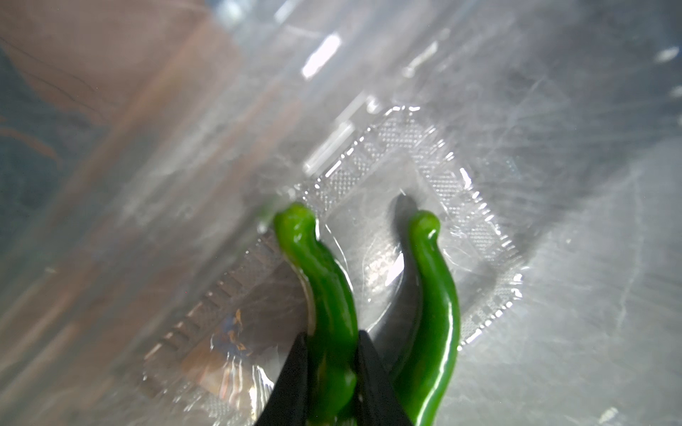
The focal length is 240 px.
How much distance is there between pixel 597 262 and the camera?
108 mm

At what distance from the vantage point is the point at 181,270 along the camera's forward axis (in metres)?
0.09

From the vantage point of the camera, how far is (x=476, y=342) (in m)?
0.11

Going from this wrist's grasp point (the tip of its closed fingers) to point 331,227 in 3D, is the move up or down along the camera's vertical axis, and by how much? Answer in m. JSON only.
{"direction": "up", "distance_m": 0.044}

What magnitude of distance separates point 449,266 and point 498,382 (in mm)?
69

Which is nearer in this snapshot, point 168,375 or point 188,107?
point 188,107

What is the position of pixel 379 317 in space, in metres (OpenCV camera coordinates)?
(0.019, 0.043, 0.101)

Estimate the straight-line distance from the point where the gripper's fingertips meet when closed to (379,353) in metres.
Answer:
0.02

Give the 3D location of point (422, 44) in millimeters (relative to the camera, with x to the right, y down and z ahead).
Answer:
(29, -52, 79)

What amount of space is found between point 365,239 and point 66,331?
0.11 m

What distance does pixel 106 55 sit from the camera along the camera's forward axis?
0.230ft

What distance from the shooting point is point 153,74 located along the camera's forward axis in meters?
0.07

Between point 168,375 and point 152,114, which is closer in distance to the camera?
point 152,114

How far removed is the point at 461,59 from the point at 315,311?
0.317 ft

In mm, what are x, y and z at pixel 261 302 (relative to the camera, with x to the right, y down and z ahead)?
(-28, 34, 93)

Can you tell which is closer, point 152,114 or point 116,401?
point 152,114

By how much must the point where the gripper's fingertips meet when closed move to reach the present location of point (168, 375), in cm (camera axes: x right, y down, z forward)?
(-6.7, 1.2, 0.1)

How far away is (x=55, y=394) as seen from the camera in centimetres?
9.2

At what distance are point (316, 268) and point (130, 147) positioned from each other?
0.07 meters

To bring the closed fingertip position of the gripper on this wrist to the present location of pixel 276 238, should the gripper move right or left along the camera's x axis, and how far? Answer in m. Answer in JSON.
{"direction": "left", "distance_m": 0.021}

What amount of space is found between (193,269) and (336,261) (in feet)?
0.17

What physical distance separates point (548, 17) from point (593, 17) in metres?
0.02

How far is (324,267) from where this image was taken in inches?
3.36

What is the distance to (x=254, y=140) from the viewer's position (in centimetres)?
8.0

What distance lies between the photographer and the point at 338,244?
0.09 meters
